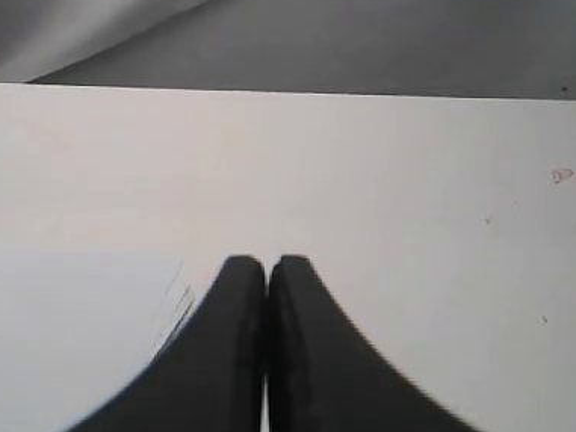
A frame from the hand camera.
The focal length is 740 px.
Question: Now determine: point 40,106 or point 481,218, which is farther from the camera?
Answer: Of point 40,106 and point 481,218, the camera is farther from point 40,106.

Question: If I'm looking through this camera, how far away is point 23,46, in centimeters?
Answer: The camera depth at point 23,46 is 101.1 cm.

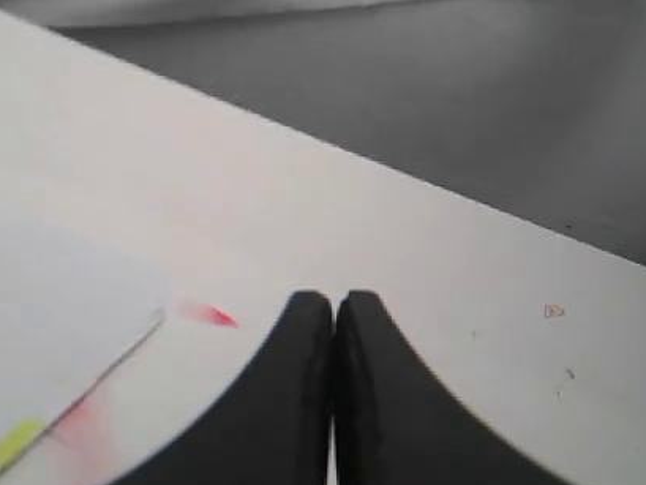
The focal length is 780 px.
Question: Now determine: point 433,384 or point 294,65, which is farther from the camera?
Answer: Of point 433,384 and point 294,65, the camera is farther from point 294,65.

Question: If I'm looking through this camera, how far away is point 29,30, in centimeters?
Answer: The camera depth at point 29,30 is 74.2 cm.

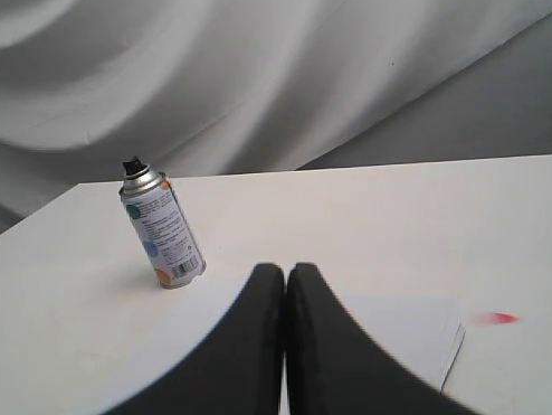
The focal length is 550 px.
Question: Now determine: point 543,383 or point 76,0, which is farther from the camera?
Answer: Of point 543,383 and point 76,0, the camera is farther from point 76,0.

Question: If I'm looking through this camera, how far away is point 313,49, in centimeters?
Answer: The camera depth at point 313,49 is 98.9 cm.

